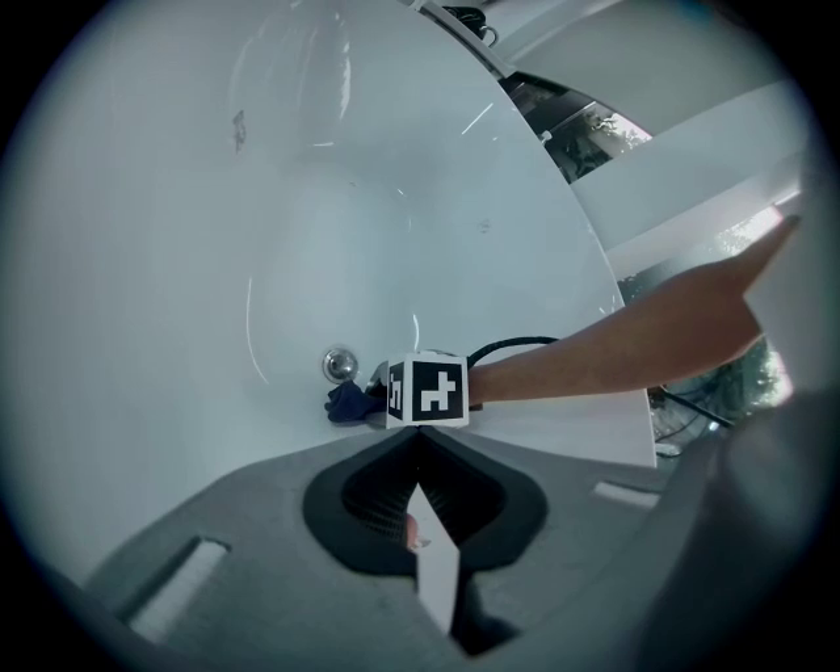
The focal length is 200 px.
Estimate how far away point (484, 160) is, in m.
0.46
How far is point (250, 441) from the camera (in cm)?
23.9
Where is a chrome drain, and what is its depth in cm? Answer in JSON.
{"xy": [340, 364], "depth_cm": 36.8}
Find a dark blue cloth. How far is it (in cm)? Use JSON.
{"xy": [349, 402], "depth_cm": 29.0}
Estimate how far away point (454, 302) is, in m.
0.45
